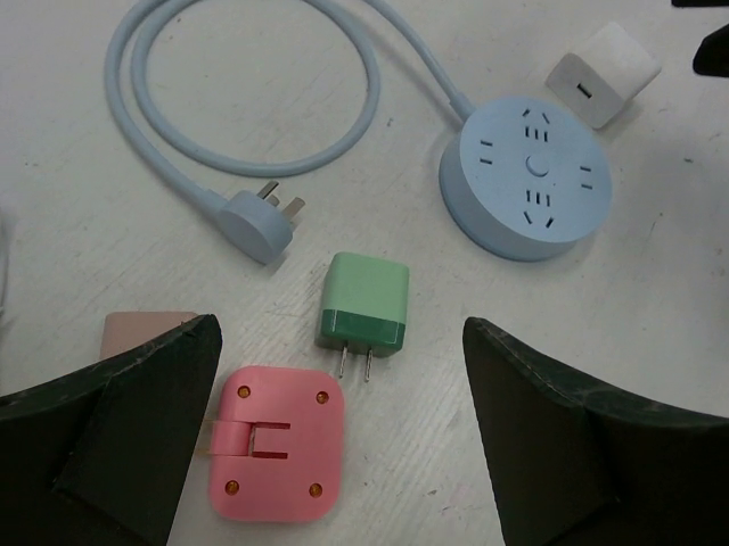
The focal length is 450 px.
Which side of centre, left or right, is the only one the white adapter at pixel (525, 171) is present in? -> Right
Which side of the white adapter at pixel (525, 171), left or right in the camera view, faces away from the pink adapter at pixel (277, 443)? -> Right
